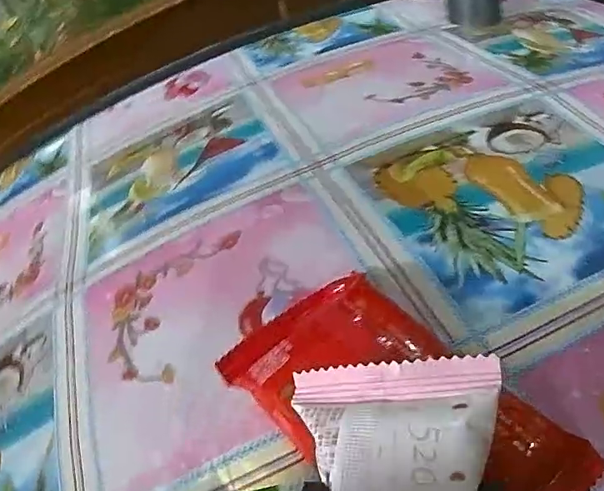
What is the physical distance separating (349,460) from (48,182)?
1.152 feet

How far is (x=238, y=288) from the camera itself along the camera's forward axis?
8.45 inches

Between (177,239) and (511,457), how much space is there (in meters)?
0.191

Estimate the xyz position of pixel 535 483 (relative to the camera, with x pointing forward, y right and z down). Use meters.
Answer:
(0.110, 0.058, 0.059)

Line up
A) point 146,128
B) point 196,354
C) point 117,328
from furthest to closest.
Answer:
1. point 146,128
2. point 117,328
3. point 196,354

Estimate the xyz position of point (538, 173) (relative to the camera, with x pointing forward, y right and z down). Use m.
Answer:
(0.220, 0.107, -0.037)

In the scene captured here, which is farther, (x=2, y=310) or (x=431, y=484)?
(x=2, y=310)

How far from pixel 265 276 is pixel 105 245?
0.114 metres

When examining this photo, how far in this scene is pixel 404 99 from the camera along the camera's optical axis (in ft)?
0.988

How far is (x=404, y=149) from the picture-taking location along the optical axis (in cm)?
26.0

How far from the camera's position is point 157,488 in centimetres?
15.6

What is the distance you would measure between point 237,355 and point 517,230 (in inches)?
4.71

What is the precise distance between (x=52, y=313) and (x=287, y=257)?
0.432 feet

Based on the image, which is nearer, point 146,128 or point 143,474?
point 143,474

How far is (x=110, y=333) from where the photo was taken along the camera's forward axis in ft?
0.722

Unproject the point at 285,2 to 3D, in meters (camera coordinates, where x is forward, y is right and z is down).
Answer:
(1.097, -0.060, -0.563)

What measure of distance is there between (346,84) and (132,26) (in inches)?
33.07

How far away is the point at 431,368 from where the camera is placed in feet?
0.373

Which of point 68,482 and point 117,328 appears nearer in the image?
point 68,482

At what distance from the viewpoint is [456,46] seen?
35.6cm

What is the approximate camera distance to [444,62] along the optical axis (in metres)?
0.334

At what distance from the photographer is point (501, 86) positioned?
29.0 centimetres

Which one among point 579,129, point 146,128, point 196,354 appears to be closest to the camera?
point 196,354
